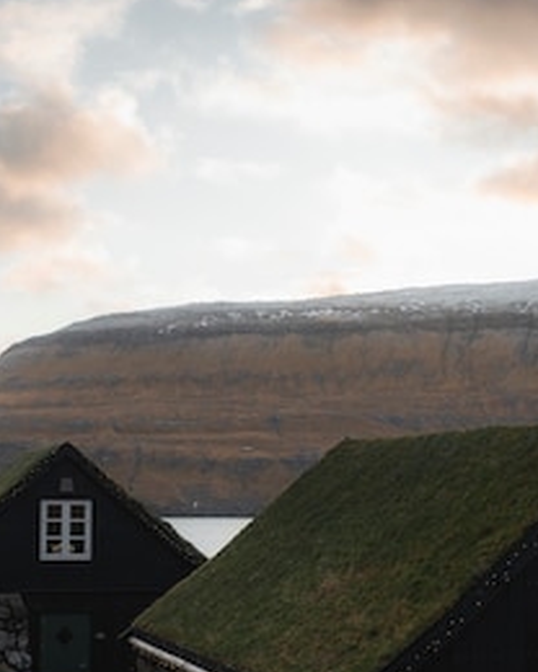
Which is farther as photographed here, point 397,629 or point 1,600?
point 1,600

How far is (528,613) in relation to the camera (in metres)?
19.5

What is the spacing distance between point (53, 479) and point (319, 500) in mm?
12550

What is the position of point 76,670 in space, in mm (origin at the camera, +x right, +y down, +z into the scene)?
(-5876, 10262, 37365)

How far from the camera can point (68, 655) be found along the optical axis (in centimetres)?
3728

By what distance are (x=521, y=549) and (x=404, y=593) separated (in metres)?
2.37

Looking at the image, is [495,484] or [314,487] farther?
[314,487]

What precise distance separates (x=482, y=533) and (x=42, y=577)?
2023cm

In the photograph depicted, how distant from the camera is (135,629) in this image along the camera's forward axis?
29896 mm

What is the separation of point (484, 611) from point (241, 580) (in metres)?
9.27

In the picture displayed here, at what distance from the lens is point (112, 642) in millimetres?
37695

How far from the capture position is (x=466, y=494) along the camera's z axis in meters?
22.4

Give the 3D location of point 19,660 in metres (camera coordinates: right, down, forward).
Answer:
(-7.49, 9.79, 36.77)

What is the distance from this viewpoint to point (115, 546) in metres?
37.8

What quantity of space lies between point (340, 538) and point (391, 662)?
266 inches

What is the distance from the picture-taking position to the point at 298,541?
27143mm

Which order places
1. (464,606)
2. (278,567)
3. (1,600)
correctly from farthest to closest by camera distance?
(1,600) → (278,567) → (464,606)

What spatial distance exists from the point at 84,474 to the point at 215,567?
943cm

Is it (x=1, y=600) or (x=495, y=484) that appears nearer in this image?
(x=495, y=484)

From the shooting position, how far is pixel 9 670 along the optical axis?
3618 cm

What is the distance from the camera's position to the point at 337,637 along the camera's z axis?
20.9 metres

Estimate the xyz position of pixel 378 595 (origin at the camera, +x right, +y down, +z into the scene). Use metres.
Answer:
(1.92, 4.56, 21.40)

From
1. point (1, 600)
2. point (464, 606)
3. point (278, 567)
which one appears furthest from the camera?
point (1, 600)
